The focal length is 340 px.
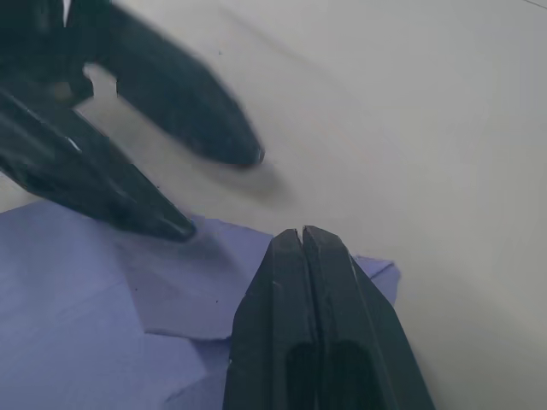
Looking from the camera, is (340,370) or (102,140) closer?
(340,370)

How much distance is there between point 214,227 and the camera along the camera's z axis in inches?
4.33

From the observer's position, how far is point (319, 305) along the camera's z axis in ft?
0.208

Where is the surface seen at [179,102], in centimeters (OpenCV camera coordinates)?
(-3.5, -3.7, 12.4)

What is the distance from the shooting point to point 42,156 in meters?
0.088

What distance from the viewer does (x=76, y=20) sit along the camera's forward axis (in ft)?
0.383

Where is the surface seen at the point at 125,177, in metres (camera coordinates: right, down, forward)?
(-0.041, -0.007, 0.092)

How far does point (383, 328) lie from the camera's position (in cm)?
6.2

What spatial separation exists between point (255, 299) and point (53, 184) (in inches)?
2.63

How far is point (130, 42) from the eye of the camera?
0.124 metres

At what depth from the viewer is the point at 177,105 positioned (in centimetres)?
12.5

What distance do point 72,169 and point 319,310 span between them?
0.073 metres

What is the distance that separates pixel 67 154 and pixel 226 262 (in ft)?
0.172

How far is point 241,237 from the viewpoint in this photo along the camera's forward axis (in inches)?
4.33

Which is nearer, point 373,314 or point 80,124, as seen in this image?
point 373,314

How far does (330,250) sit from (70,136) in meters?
0.072

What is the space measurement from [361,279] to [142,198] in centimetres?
6.2

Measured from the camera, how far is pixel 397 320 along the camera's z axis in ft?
0.215

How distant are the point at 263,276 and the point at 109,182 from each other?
0.050 metres

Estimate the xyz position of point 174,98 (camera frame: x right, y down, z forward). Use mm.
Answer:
(-37, -39, 124)

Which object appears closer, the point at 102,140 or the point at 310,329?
the point at 310,329
